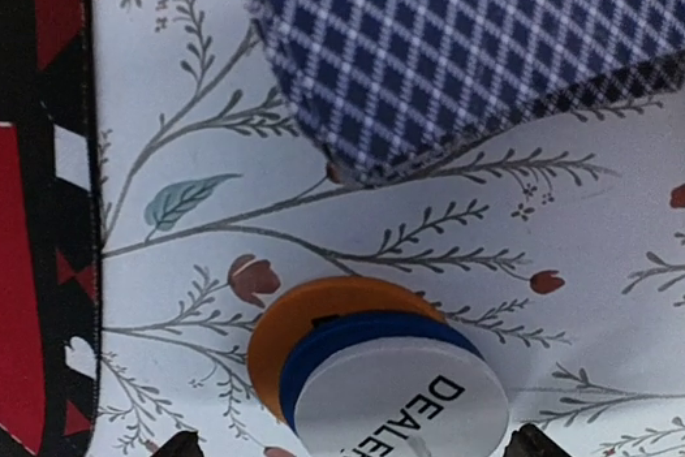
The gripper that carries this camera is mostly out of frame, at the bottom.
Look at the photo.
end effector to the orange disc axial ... 12 millimeters
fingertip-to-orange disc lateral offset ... 8 millimeters left
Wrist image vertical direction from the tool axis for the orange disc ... up
